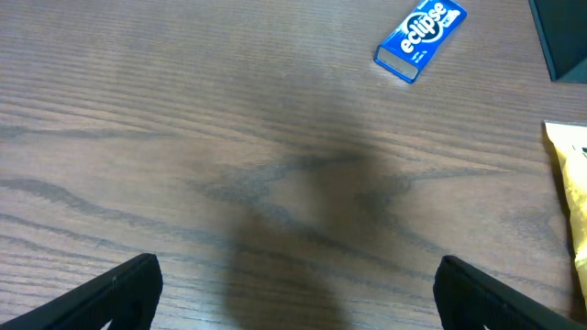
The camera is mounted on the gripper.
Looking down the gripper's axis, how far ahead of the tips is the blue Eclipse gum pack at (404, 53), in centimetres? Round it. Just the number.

17

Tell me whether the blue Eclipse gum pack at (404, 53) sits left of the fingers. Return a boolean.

False

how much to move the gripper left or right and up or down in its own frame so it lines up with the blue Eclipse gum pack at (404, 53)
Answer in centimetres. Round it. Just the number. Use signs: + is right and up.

(8, 5)

